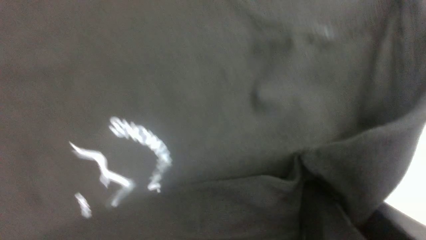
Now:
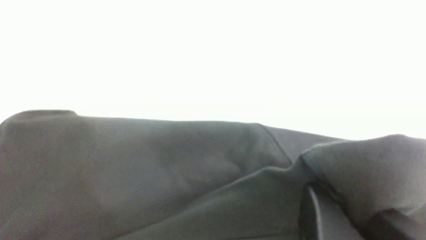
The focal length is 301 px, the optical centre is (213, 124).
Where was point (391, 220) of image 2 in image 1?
on the gripper
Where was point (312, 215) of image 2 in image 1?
on the gripper
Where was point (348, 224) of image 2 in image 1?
on the gripper
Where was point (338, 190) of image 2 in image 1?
on the gripper
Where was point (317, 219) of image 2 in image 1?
on the gripper
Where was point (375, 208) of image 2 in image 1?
on the gripper
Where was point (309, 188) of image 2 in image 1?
on the gripper
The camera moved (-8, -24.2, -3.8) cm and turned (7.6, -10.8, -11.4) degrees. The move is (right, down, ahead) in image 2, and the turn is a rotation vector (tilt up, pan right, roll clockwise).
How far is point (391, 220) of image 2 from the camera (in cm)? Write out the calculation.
Match in image 1: it moves with the camera, so can't triangulate
Depth: about 9.0 cm
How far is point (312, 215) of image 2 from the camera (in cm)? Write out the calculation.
Match in image 1: it moves with the camera, so can't triangulate
Depth: about 10.2 cm
